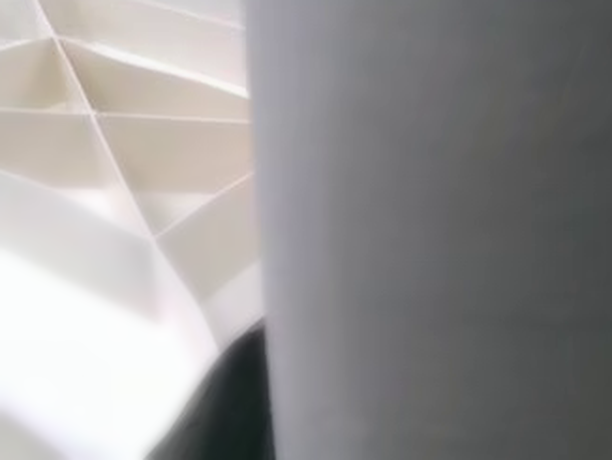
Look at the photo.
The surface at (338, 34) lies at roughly 0.05 meters from the camera.
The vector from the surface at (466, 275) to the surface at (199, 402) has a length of 0.03 meters.
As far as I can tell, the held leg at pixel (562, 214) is 0.05 meters from the camera.
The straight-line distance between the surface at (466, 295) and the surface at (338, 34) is 0.02 meters.
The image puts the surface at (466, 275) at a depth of 0.05 meters.
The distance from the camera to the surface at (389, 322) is 0.05 meters.
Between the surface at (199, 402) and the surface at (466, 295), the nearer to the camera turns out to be the surface at (466, 295).
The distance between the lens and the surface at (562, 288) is 0.05 meters.
